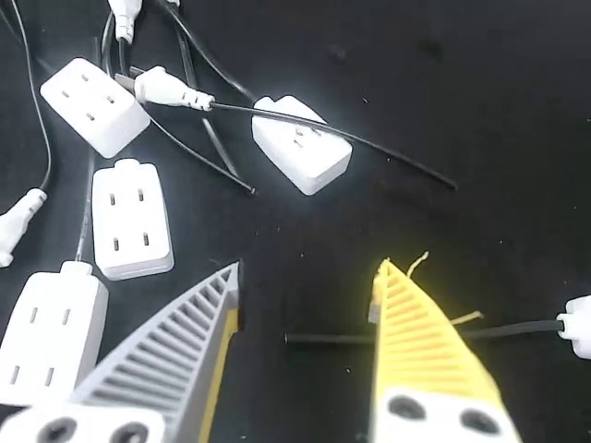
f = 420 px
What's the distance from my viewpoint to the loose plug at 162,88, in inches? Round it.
8 in.
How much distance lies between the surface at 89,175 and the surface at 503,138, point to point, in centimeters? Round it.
23 cm.
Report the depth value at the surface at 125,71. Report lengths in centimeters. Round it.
23 cm.
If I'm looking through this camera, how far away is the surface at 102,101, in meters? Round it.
0.19 m.
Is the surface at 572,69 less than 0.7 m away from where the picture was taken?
Yes.
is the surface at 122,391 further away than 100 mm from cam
No.
